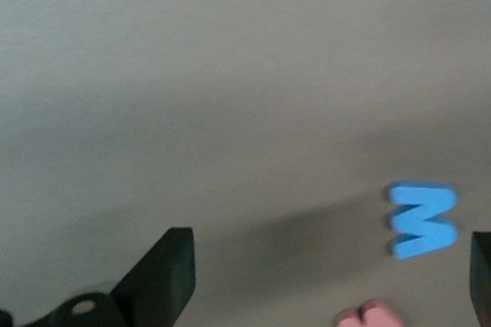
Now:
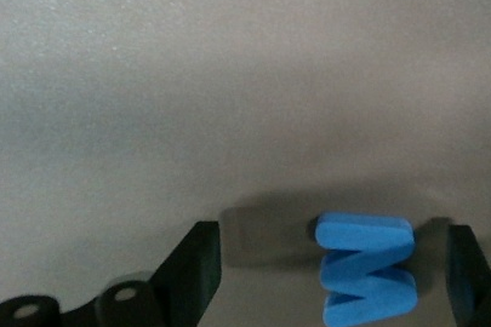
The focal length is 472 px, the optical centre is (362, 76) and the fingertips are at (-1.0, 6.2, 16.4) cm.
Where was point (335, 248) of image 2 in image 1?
[404, 203]
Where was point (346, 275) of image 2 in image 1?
[410, 221]
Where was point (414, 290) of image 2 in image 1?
[455, 230]
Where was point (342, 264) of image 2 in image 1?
[408, 214]
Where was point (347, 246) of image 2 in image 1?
[412, 201]
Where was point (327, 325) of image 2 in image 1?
[399, 254]
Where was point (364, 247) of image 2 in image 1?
[423, 202]
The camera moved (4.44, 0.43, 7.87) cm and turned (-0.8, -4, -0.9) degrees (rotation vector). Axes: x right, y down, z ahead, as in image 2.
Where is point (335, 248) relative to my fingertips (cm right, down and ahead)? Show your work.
Match in image 1: (404, 203)
Lens distortion: small
Corrected for the turn = (404, 203) rotated by (0.8, 4, 0.9) degrees = (435, 198)
Disparity in x = 435 − 335 = 100 px
Pixels from centre = 435 − 362 = 73 px
Depth = (focal length × move right − pixels from centre × move ahead) ÷ disparity = (472 × 4.44 − 73 × 7.87) ÷ 100 = (2095.68 − 574.51) ÷ 100 = 1521.17 ÷ 100 = 15.2 cm
Right of the camera = (x − centre x) × depth ÷ focal length = (335 − 362) × 15.2 ÷ 472 = -0.9 cm
Down from the camera = (y − centre y) × depth ÷ focal length = (248 − 76) × 15.2 ÷ 472 = 5.5 cm
From the fingertips = (right, down, depth) − fingertips = (-0.9, 5.5, 15.2) − (-1.0, 6.2, 16.4) = (0.1, -0.7, -1.2) cm
Between the fingers? yes
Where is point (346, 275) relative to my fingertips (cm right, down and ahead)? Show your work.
Match in image 1: (410, 221)
Lens distortion: small
Corrected for the turn = (410, 221) rotated by (0.8, 4, 0.9) degrees = (441, 216)
Disparity in x = 441 − 346 = 95 px
Pixels from centre = 441 − 362 = 79 px
Depth = (focal length × move right − pixels from centre × move ahead) ÷ disparity = (472 × 4.44 − 79 × 7.87) ÷ 95 = (2095.68 − 621.73) ÷ 95 = 1473.95 ÷ 95 = 15.5 cm
Right of the camera = (x − centre x) × depth ÷ focal length = (346 − 362) × 15.5 ÷ 472 = -0.5 cm
Down from the camera = (y − centre y) × depth ÷ focal length = (275 − 76) × 15.5 ÷ 472 = 6.5 cm
From the fingertips = (right, down, depth) − fingertips = (-0.5, 6.5, 15.5) − (-1.0, 6.2, 16.4) = (0.5, 0.3, -0.9) cm
Between the fingers? yes
